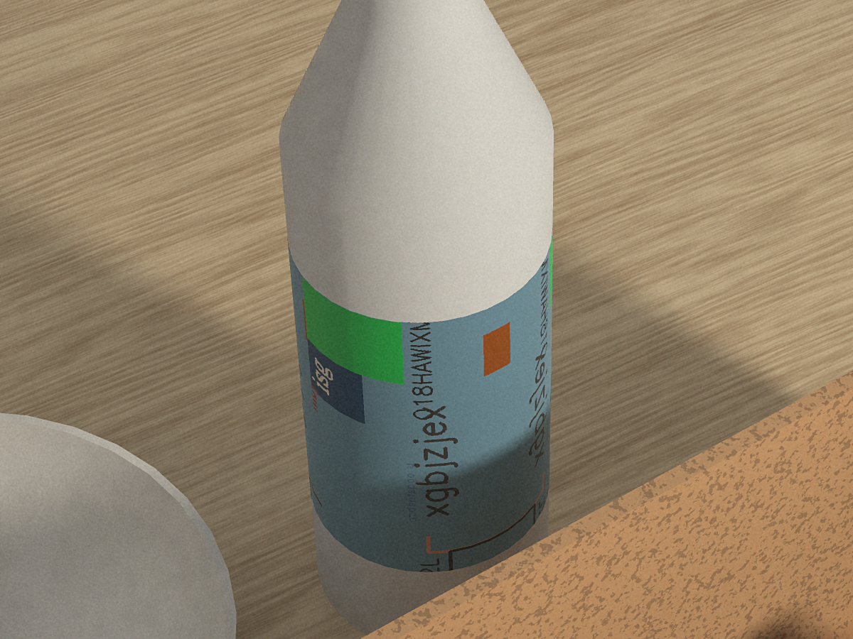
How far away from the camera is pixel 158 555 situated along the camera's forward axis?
803 mm

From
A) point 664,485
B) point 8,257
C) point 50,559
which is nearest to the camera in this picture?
point 664,485

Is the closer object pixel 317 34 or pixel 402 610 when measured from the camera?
pixel 402 610

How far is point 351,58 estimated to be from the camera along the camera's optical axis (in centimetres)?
66.2

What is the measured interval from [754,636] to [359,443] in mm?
139

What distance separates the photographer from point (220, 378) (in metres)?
0.891

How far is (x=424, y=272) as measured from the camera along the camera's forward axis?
0.684 metres

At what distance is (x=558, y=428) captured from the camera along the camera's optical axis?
870 mm

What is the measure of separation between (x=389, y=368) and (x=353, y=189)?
0.064 meters

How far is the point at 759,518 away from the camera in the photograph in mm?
732

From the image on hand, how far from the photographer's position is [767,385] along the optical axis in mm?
882

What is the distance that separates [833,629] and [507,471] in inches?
4.98

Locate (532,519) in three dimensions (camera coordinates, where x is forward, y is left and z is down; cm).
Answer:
(78.6, -3.3, 6.2)

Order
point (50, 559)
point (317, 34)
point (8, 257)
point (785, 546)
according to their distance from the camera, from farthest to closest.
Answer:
point (317, 34) → point (8, 257) → point (50, 559) → point (785, 546)

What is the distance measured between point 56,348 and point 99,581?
0.120 metres

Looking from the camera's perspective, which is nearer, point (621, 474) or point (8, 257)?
point (621, 474)

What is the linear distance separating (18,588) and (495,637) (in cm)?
20.1

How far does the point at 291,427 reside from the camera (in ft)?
2.867

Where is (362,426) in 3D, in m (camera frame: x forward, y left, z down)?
(0.736, 0.019, 0.031)

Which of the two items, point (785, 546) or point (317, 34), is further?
point (317, 34)

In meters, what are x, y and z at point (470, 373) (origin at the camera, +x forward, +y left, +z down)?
(0.717, -0.013, 0.015)

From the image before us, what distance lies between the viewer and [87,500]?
0.819m

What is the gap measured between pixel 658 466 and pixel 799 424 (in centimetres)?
14.9
